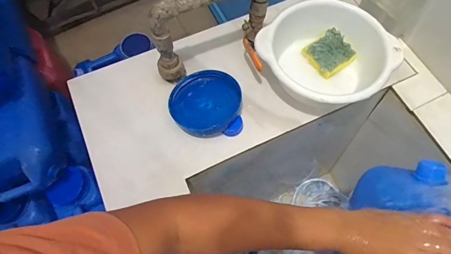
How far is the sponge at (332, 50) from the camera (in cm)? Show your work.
Opposite edges: (308, 62), (344, 36)
Actual span ≈ 8.2 cm
Span in the image = √((344 - 308)² + (62 - 36)²) = 44 px
Focal length ≈ 310 px
Distance from the camera = focal length × actual span / span in the image = 310 × 8.2 / 44 = 57.8 cm
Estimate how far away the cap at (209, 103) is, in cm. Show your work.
Opposite edges: (168, 103), (241, 103)
Actual span ≈ 12.9 cm
Span in the image = 241 - 168 = 73 px
Distance from the camera = focal length × actual span / span in the image = 310 × 12.9 / 73 = 54.8 cm
